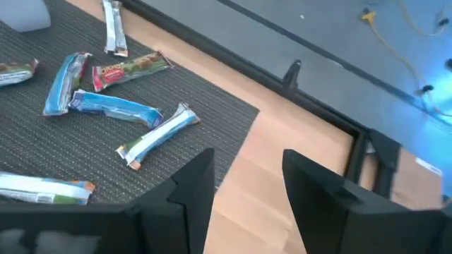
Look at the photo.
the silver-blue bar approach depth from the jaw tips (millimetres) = 222
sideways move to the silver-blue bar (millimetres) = left by 112
